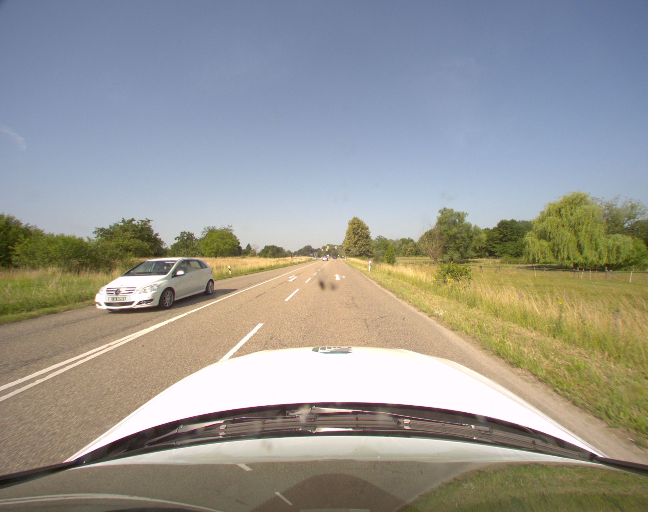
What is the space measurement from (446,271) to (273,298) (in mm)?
8169

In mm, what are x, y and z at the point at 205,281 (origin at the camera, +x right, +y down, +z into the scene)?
(-5016, 1087, 9857)

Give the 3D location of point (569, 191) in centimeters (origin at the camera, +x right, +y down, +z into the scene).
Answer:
(4234, -1098, 4253)

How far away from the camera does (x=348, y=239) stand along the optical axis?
78.2 metres

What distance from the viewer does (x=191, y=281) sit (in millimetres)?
8764

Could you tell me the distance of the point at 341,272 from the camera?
21.8 meters

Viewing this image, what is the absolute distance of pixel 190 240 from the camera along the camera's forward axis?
7622cm

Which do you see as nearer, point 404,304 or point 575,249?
point 404,304

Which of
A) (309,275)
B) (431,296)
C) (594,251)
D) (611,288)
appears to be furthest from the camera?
(594,251)

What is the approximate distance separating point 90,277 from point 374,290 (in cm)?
2345

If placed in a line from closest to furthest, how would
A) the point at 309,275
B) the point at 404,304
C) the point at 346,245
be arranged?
the point at 404,304, the point at 309,275, the point at 346,245

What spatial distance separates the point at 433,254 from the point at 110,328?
7660 centimetres

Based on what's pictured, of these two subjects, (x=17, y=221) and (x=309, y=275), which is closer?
(x=309, y=275)

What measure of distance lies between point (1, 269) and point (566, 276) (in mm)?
59241

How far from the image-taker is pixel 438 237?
6840cm

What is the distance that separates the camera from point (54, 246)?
20896 mm

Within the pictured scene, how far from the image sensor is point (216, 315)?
6.34 metres

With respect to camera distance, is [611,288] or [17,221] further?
[17,221]

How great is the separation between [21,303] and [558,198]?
2468 inches

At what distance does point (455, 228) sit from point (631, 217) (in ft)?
115

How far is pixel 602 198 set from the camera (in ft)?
182

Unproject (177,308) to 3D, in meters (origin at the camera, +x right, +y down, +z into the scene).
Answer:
(-4.63, 1.64, 7.43)

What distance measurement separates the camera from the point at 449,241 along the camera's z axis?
73227mm
